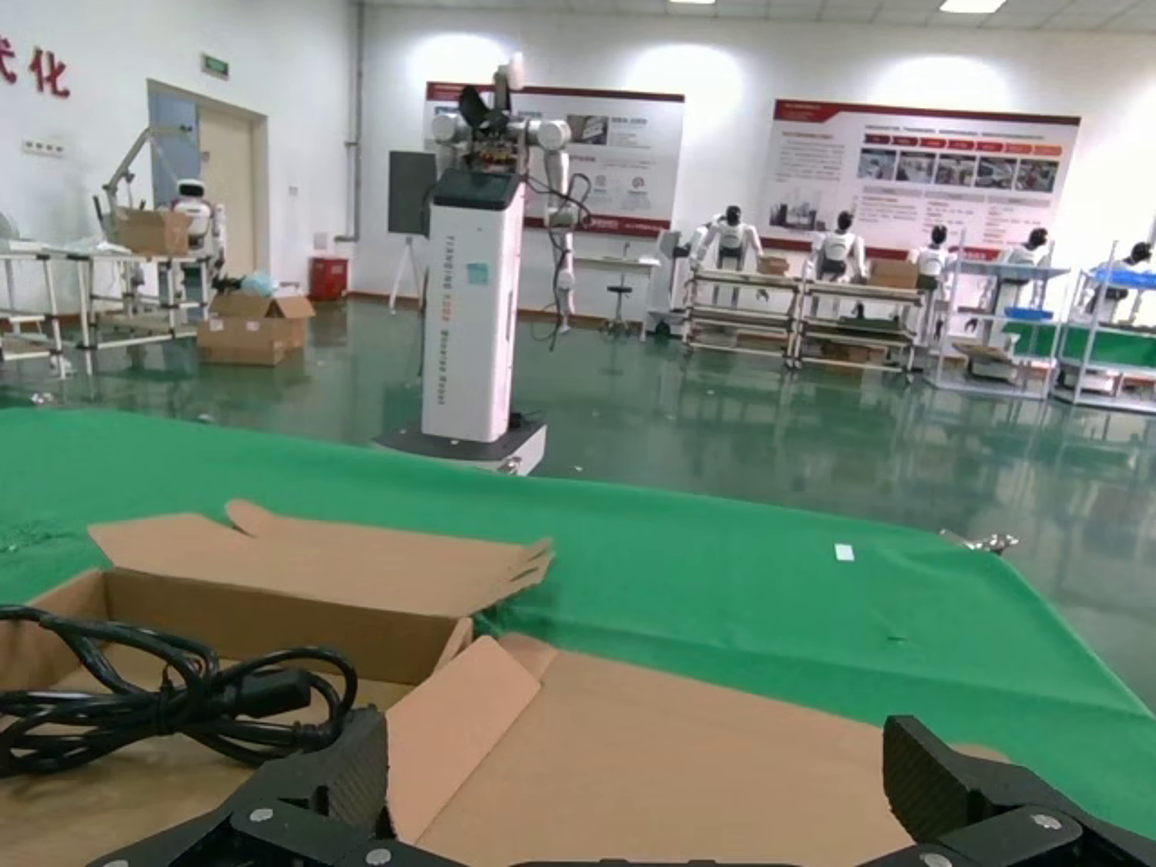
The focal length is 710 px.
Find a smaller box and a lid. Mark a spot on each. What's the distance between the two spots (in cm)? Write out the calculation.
Smaller box: pixel (150, 233), depth ≈ 468.5 cm
Lid: pixel (394, 569), depth ≈ 56.1 cm
Gap in the image plane ≈ 310.3 cm
Depth gap = 468.5 - 56.1 = 412.4 cm
Total distance = sqrt(gap in the image plane^2 + depth gap^2) = sqrt(310.3^2 + 412.4^2) = 516.1 cm
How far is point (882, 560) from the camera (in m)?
0.68
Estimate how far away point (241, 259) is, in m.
6.21
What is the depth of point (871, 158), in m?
6.23
